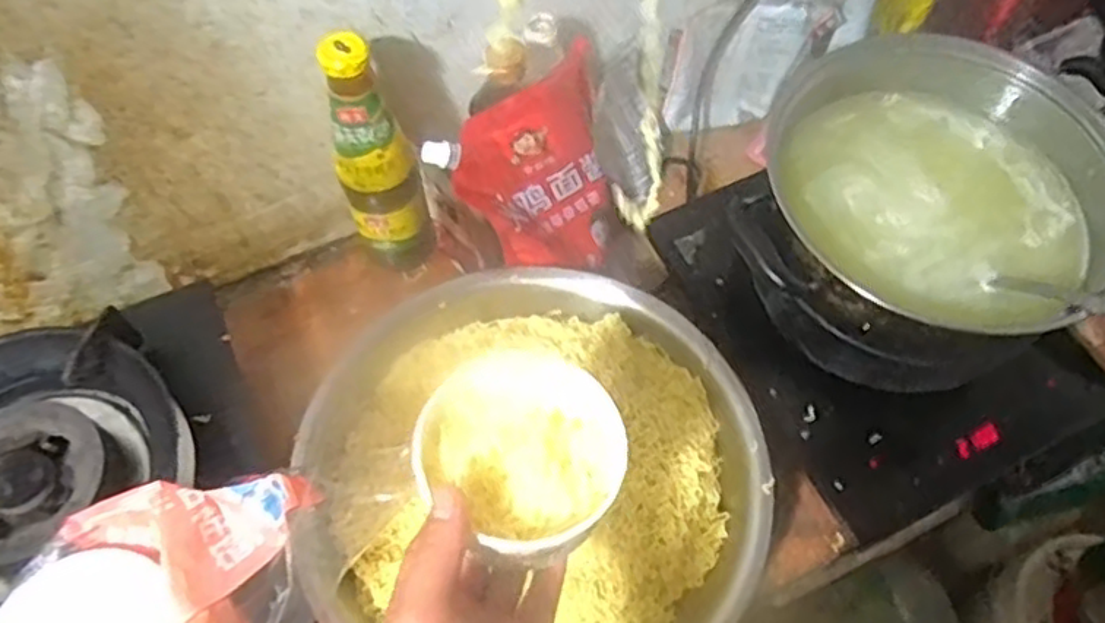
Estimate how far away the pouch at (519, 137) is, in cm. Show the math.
Endpoints: (578, 35), (578, 268)
True span: about 20.4 cm
Span in pixels = 268 - 35 = 233 px
Focal length: about 840 px
Distance = focal length * true span / span in pixels = 840 * 20.4 / 233 = 73.5 cm
